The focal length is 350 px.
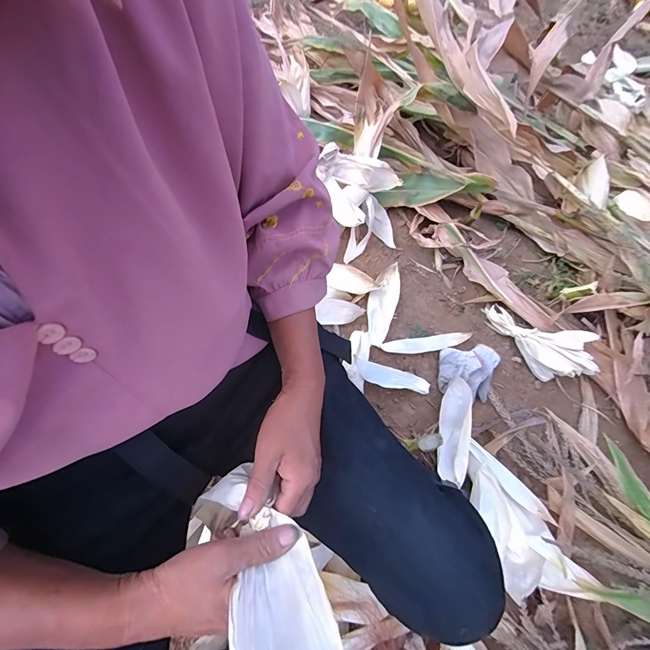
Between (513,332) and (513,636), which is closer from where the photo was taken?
(513,636)

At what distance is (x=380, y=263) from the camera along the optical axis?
0.99 meters

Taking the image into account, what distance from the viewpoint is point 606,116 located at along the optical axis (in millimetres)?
979

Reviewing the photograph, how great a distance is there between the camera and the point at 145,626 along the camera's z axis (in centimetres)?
23.5

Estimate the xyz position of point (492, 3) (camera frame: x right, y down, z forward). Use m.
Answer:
(0.590, -1.132, 1.225)

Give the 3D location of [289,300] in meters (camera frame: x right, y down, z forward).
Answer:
(-0.034, -0.023, 0.330)

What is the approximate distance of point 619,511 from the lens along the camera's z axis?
0.59m

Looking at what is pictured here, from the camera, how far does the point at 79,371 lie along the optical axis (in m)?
0.20

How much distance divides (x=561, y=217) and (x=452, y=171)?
12.89 inches

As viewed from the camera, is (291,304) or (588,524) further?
(588,524)

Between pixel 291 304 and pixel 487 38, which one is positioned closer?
pixel 291 304

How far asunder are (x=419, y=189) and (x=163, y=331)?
0.96 metres

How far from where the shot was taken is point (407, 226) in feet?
3.47

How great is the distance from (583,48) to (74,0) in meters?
2.70

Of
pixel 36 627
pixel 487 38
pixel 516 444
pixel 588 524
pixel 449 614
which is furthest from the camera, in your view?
pixel 487 38

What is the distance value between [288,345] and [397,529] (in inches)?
7.51

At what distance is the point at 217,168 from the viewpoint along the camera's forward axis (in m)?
0.21

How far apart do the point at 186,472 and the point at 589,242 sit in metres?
1.12

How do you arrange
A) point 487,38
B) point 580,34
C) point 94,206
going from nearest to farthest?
point 94,206 < point 487,38 < point 580,34

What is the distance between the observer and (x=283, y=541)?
10.84 inches

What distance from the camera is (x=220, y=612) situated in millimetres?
244

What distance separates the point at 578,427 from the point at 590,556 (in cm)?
33.3

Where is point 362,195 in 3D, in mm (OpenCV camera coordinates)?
(108, -372, 1001)
